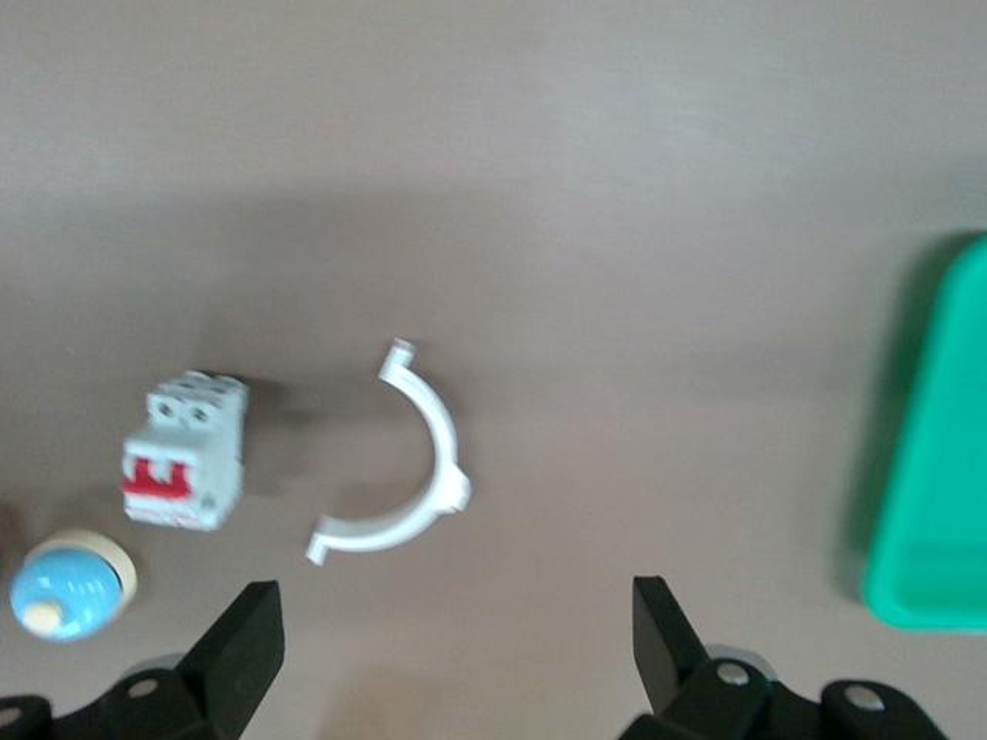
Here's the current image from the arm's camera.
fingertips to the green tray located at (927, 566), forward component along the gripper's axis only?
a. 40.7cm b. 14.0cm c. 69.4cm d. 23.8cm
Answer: d
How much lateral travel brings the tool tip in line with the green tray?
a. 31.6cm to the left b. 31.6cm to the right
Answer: b
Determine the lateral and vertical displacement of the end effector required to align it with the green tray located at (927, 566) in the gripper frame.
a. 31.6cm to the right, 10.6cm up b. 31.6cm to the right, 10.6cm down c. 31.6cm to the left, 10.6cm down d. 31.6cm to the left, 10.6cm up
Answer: b
